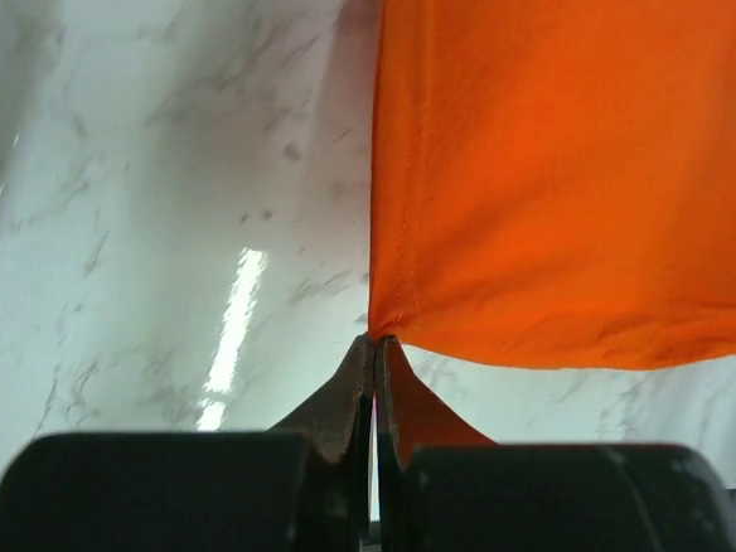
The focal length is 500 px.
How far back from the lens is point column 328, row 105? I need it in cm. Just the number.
25.5
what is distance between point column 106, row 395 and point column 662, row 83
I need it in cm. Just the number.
31.8
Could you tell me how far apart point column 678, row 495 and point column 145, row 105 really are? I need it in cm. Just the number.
23.6
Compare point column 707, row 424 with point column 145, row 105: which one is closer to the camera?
point column 145, row 105
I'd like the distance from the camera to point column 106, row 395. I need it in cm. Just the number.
23.5
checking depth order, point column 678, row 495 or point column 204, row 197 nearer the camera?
point column 678, row 495
